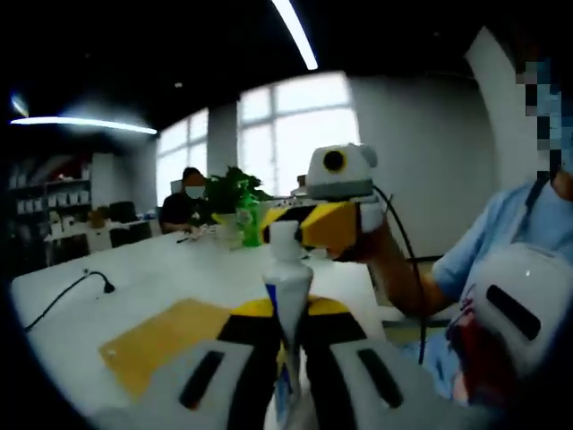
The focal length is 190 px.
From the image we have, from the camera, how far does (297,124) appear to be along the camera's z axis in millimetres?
2404

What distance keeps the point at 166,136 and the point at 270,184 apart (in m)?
2.864

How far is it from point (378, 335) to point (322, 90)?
280.0cm

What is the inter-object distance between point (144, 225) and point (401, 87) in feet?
14.620

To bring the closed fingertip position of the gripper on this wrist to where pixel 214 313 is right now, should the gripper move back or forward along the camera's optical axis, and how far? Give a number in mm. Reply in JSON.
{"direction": "forward", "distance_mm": 114}

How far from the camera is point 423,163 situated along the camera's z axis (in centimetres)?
189.4

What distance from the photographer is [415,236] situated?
80.34 inches

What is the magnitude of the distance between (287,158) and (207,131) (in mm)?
1631

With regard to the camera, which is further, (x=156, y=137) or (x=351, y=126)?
(x=156, y=137)

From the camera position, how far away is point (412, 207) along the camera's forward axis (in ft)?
6.635

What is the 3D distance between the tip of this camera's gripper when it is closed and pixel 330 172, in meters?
0.127

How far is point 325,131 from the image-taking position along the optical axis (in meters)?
2.305

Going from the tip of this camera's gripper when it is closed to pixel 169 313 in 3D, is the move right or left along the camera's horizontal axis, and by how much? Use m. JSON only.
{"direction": "left", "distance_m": 0.192}

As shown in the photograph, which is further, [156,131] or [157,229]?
[156,131]

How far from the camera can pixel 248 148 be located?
2.674m

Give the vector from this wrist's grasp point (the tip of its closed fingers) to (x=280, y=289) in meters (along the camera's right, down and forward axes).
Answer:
(-0.003, -0.016, -0.044)

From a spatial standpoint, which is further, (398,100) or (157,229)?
(157,229)

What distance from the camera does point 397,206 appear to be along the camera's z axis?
209.2 centimetres

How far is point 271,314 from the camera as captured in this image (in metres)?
0.083

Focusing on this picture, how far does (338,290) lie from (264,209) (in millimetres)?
542

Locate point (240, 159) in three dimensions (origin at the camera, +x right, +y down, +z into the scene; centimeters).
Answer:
(-78.7, -81.9, 271.3)

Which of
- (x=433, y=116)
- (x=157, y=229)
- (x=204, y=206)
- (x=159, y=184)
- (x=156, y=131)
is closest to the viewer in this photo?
(x=204, y=206)

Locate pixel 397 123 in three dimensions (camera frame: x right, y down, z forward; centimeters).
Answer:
(137.6, -116.8, 193.8)

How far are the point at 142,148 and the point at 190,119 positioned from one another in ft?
6.428

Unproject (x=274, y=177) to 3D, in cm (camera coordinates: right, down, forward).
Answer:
(-24.5, -50.2, 260.4)

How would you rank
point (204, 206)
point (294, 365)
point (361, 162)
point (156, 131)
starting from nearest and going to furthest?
point (294, 365) → point (361, 162) → point (204, 206) → point (156, 131)

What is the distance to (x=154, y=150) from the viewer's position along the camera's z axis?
11.043ft
